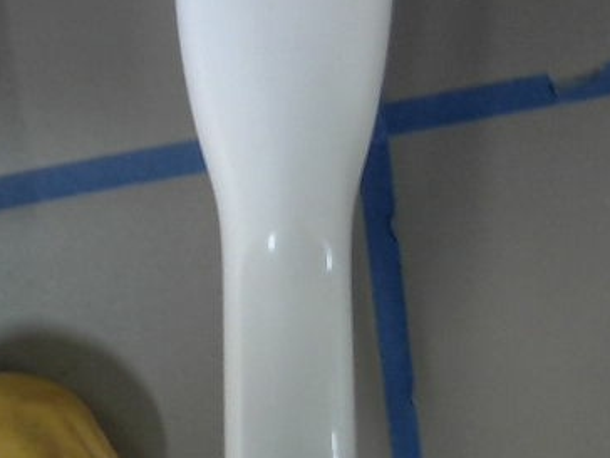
What's the z-distance of the surface at (411, 96) from the camera? A rough figure will do. Spell it out. twenty-three centimetres
For the log: distance between the surface at (134, 205) and the surface at (329, 267)? A rough figure will do. Spell it out. eleven centimetres
For the surface at (54, 284) and the surface at (220, 168), how much farther from the camera is the first? A rough figure will do. Spell it out. nine centimetres
For this image, determine the depth of the surface at (56, 447). A rough figure will do. Spell it out. twenty centimetres
Please identify which of the surface at (134, 205) and the surface at (329, 267) is nearest the camera. the surface at (329, 267)
